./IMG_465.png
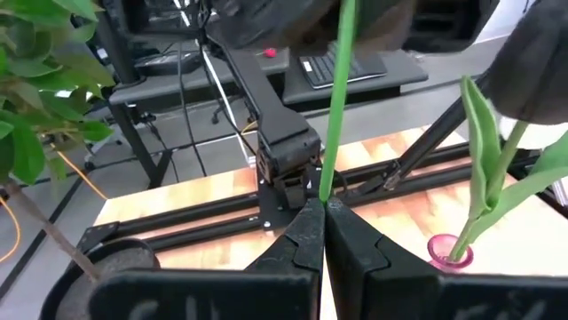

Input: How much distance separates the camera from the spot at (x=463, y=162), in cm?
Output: approximately 49.3cm
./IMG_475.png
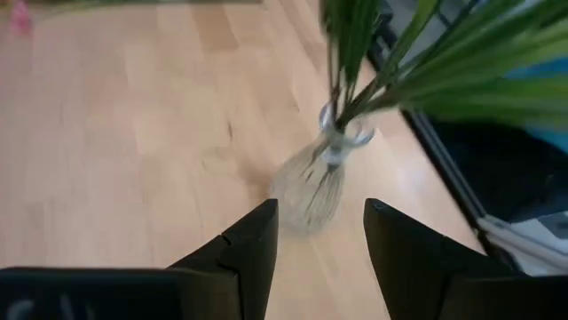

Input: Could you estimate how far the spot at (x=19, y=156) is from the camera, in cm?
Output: approximately 26.0cm
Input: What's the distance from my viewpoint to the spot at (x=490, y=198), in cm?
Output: approximately 33.8cm
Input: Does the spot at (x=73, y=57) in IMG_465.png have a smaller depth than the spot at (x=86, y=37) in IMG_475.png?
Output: yep
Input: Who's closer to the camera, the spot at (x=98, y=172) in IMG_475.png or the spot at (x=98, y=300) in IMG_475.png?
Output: the spot at (x=98, y=300) in IMG_475.png
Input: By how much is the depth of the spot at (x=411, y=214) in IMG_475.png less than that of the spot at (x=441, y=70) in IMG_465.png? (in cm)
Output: 230.7cm
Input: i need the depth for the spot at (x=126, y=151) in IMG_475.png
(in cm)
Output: approximately 28.3cm
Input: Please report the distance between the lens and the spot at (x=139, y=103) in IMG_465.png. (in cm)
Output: approximately 73.6cm
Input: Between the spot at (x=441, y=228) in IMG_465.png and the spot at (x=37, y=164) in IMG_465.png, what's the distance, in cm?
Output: approximately 45.1cm
